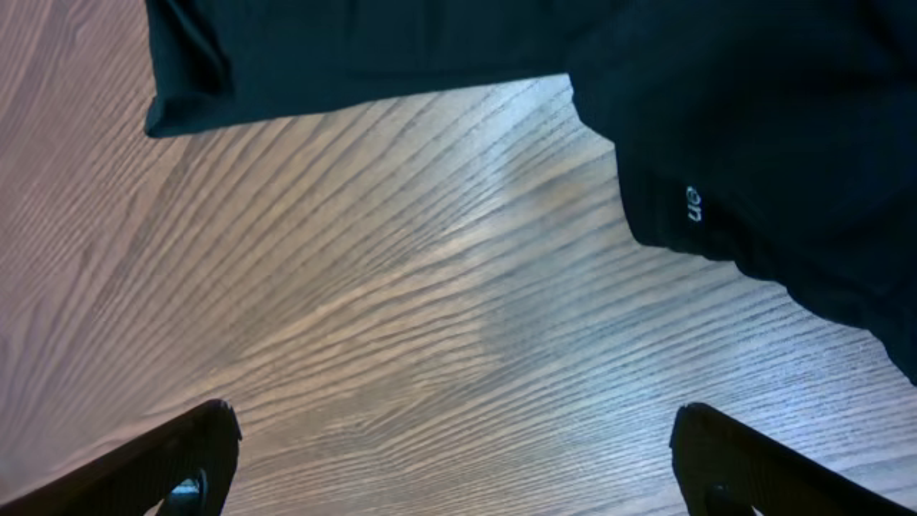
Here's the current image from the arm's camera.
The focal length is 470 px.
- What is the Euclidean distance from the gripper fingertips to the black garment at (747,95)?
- Roughly 0.117 meters.
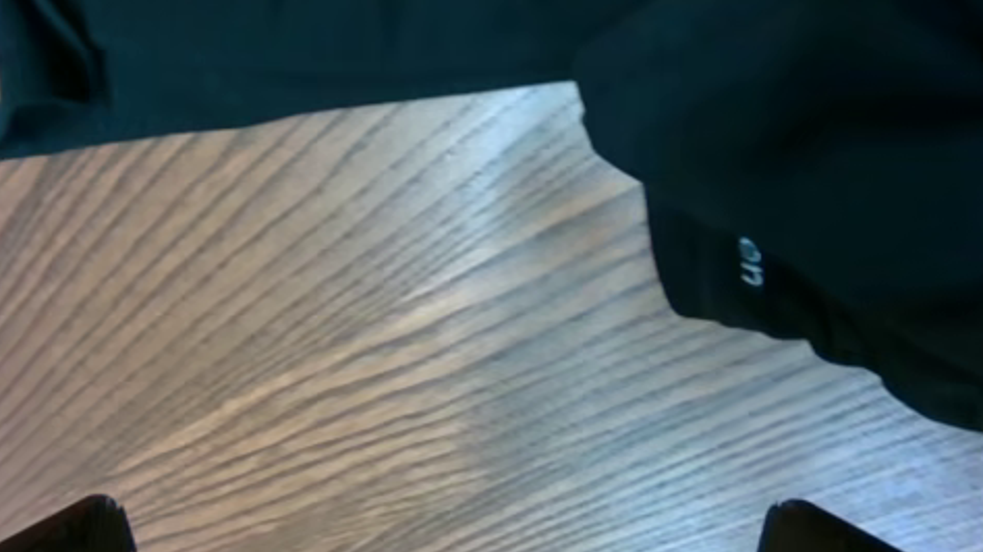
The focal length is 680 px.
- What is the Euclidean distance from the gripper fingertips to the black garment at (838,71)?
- Roughly 0.115 meters.
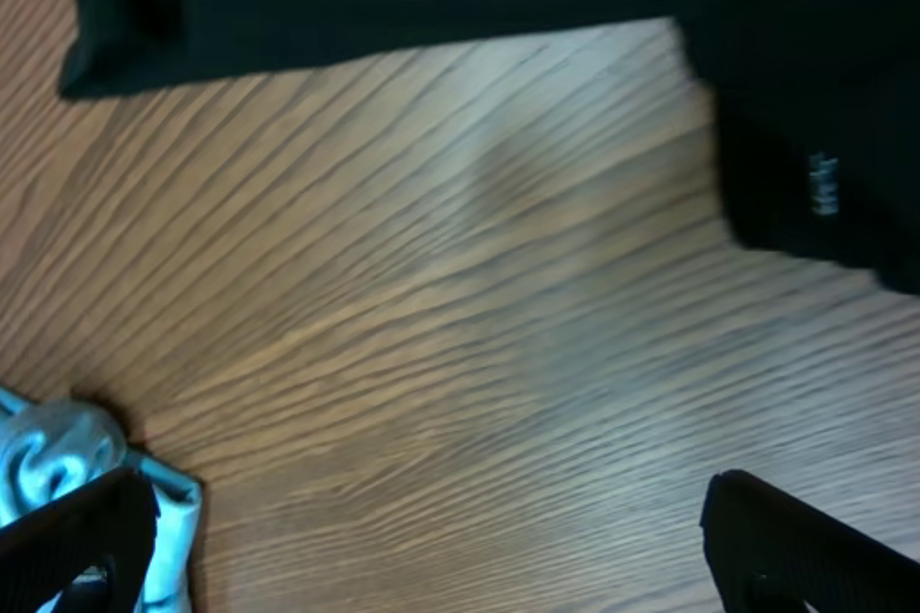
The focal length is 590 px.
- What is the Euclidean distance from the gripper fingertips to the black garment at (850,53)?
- Roughly 0.128 meters.
